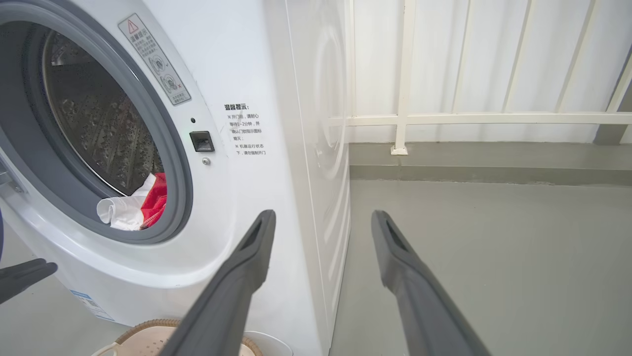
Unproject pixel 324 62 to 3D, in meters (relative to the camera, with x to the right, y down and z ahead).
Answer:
(0.015, -0.197, 0.351)

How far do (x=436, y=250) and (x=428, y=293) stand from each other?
0.741 m

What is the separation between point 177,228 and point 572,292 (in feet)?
2.830

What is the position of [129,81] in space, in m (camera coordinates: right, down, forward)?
(-0.183, -0.114, 0.234)

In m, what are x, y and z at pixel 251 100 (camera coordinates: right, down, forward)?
(-0.053, -0.081, 0.202)

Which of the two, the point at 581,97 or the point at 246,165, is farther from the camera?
the point at 581,97

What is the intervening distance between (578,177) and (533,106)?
335mm

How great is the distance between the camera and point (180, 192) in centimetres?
30.2

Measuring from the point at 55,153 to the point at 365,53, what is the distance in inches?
42.96

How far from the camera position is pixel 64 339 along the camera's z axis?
1.935 feet

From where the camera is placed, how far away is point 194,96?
230mm

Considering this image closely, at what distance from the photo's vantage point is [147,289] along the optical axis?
1.414 ft

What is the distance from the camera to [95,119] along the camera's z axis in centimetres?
53.8

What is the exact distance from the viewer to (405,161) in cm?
108.2

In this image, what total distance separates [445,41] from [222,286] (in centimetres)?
126.1

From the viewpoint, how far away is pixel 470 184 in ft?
3.262

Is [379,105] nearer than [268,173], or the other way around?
[268,173]

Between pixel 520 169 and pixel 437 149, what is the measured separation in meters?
0.337

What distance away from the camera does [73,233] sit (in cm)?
42.6

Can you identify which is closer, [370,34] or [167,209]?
[167,209]

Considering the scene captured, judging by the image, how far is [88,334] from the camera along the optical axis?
1.959ft

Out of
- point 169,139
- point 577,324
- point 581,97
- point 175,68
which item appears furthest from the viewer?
point 581,97

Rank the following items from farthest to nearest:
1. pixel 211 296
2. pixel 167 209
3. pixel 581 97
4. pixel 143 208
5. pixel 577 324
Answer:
pixel 581 97, pixel 577 324, pixel 143 208, pixel 167 209, pixel 211 296
